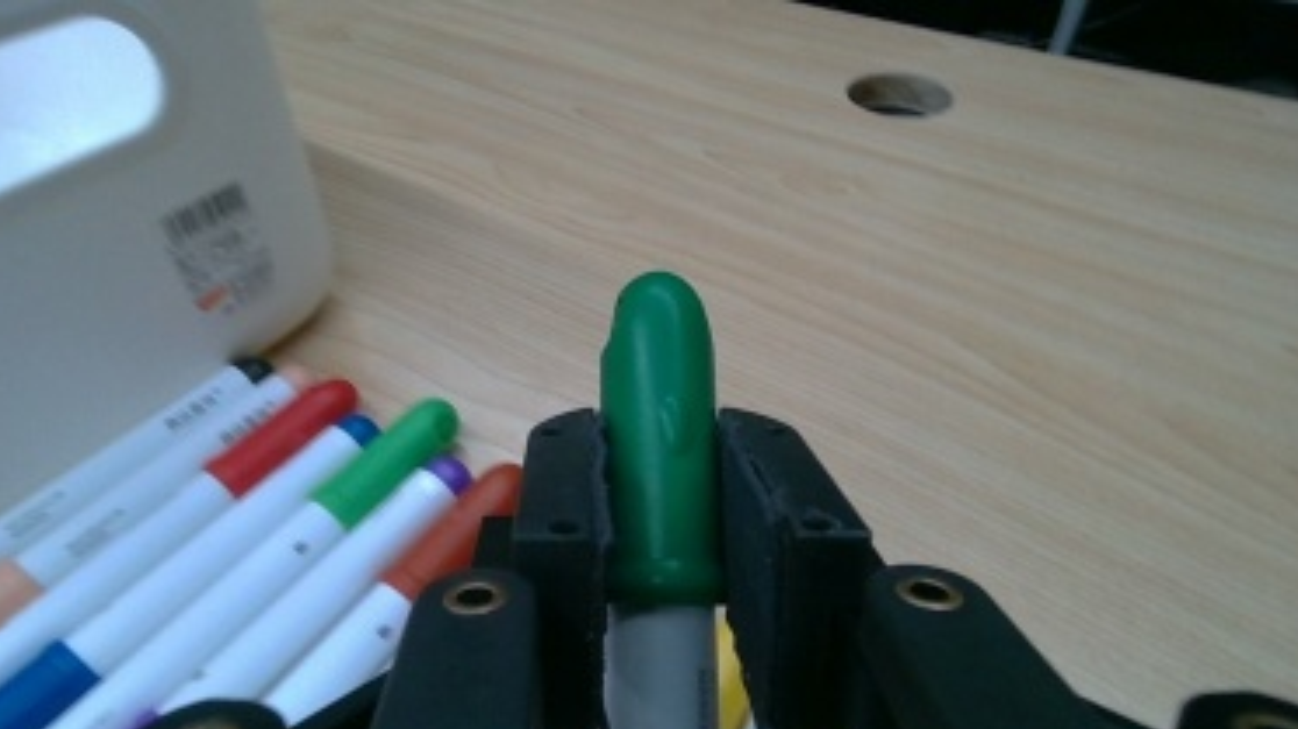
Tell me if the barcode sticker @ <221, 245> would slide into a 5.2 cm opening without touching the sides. Yes
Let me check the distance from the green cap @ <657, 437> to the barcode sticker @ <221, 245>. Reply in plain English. Somewhere around 17.0 cm.
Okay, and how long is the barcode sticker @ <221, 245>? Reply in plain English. I'd guess 3.5 cm.
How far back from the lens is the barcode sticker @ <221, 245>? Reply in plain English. Somewhere near 21.3 cm.
